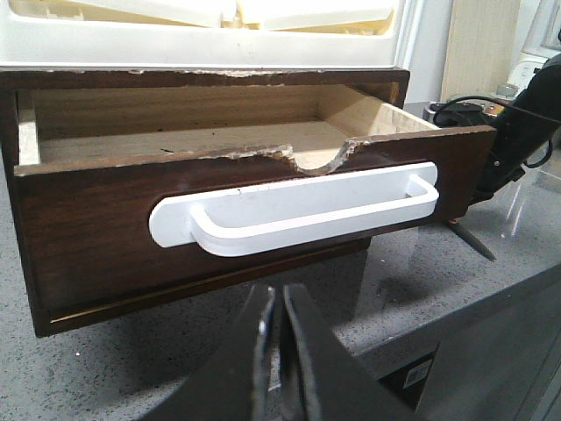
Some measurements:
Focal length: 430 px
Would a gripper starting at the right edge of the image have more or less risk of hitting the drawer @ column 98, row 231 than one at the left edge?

Less

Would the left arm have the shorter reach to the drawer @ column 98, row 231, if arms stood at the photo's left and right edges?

Yes

